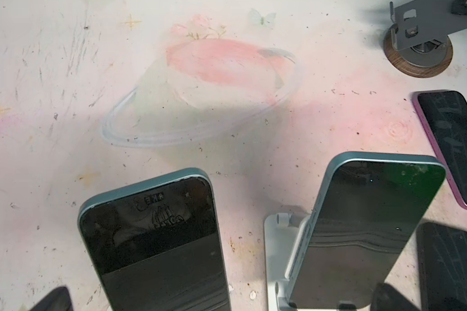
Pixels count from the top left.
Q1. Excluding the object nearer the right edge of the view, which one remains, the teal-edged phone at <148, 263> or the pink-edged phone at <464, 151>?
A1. The teal-edged phone.

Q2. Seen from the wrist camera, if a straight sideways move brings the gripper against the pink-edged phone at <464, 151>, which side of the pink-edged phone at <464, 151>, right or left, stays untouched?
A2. Right.

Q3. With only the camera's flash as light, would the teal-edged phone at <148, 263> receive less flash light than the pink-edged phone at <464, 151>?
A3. No.

